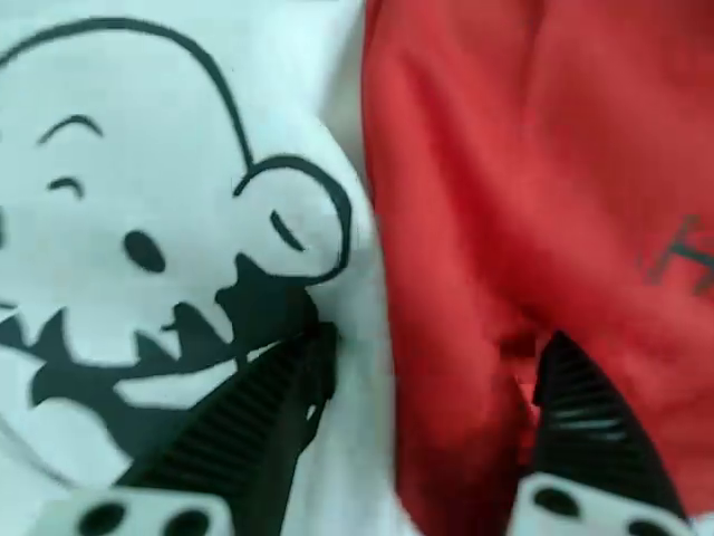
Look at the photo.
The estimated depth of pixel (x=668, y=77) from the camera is 11.6 centimeters.
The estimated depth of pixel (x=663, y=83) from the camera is 11.6 centimeters.
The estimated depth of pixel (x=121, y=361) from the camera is 14.4 centimeters.
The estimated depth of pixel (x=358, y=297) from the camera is 12.9 centimeters.
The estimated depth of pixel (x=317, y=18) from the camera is 12.1 centimeters.
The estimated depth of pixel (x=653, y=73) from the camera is 11.6 centimeters.
